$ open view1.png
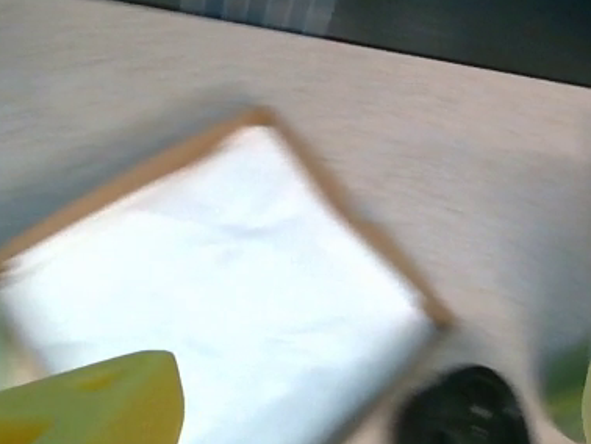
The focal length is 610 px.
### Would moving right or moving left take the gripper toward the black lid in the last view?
Right

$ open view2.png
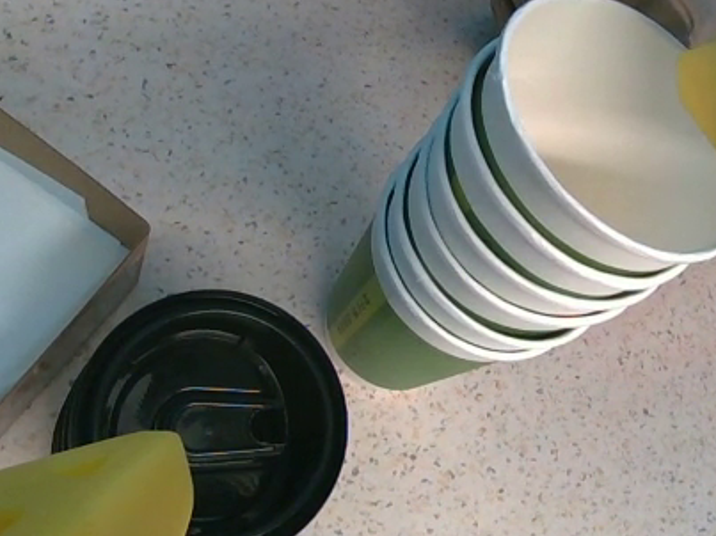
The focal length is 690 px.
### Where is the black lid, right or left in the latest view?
Left

